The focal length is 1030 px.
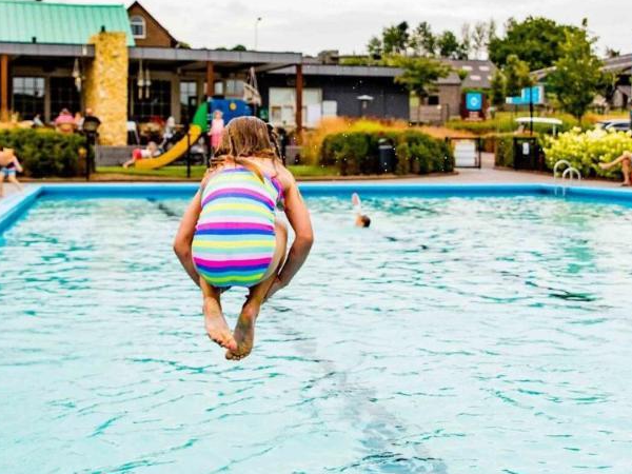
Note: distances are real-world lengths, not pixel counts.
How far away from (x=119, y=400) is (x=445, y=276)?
5.23 m

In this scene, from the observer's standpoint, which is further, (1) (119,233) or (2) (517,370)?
(1) (119,233)

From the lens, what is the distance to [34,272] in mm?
10670

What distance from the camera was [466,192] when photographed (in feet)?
71.6

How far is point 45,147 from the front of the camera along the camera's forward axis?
75.4ft

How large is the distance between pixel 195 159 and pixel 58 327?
20120 mm

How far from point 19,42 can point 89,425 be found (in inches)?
1105

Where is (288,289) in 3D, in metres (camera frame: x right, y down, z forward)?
(-0.27, 0.49, 9.95)

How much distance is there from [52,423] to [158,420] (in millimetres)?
555

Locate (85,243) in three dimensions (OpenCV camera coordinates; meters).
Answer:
(-2.91, 0.08, 13.12)

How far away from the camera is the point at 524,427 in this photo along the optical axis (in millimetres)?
5534

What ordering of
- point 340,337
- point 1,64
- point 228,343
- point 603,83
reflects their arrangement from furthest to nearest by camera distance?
1. point 603,83
2. point 1,64
3. point 340,337
4. point 228,343

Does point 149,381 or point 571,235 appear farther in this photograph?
point 571,235

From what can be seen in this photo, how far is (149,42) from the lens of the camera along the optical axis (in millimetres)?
52115

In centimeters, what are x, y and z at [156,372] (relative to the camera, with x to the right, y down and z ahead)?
(-102, 86, 668)

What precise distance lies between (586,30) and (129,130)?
25.8 metres

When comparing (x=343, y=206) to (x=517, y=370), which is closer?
(x=517, y=370)

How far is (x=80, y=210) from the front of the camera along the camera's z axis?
18.0 meters

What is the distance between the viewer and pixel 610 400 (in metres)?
5.98

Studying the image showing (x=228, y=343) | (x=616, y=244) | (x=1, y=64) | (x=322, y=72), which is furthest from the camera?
(x=322, y=72)

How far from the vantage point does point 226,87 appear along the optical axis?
129ft

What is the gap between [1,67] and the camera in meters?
31.9

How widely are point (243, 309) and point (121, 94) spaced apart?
2807cm
